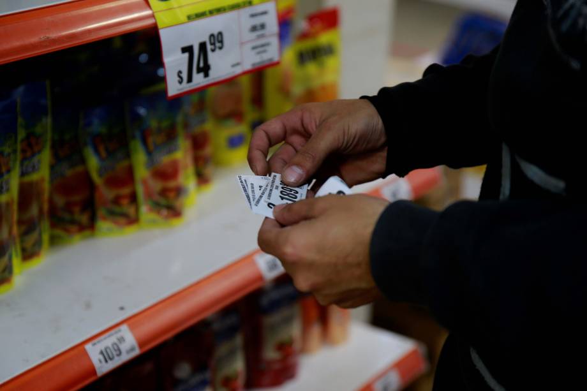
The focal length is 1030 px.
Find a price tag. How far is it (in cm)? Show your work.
Location: (112, 349)
Edge pixels: (92, 362), (134, 336)
Size in pixels = √((134 - 92)² + (362 - 336)²) = 49 px
Actual size ≈ 5.2 cm
Depth = focal length × actual size / size in pixels = 1030 × 5.2 / 49 = 109.3 cm
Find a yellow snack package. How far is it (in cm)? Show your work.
Location: (34, 171)
Edge pixels: (32, 265), (35, 81)
Size in pixels = √((35 - 32)² + (265 - 81)²) = 184 px
Actual size ≈ 20.5 cm
Depth = focal length × actual size / size in pixels = 1030 × 20.5 / 184 = 114.8 cm
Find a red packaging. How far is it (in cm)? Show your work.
Location: (272, 333)
Edge pixels: (267, 386), (276, 281)
Size in pixels = √((276 - 267)² + (386 - 281)²) = 105 px
Actual size ≈ 15.0 cm
Depth = focal length × actual size / size in pixels = 1030 × 15.0 / 105 = 147.1 cm
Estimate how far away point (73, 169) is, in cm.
122.4
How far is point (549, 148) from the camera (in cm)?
85.2
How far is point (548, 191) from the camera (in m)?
0.868
